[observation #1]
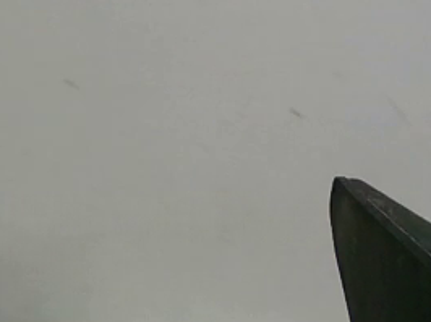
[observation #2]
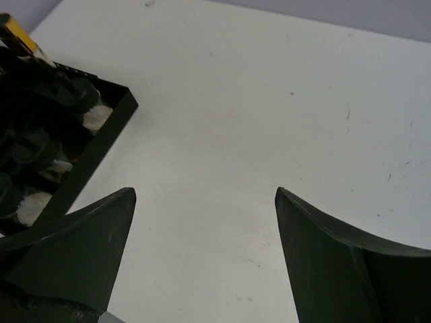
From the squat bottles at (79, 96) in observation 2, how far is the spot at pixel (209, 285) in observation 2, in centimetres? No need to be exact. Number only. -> 37
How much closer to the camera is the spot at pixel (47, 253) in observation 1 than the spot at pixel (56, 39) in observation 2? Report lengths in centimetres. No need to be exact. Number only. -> 22
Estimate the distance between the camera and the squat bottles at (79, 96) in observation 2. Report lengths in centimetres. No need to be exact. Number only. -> 43
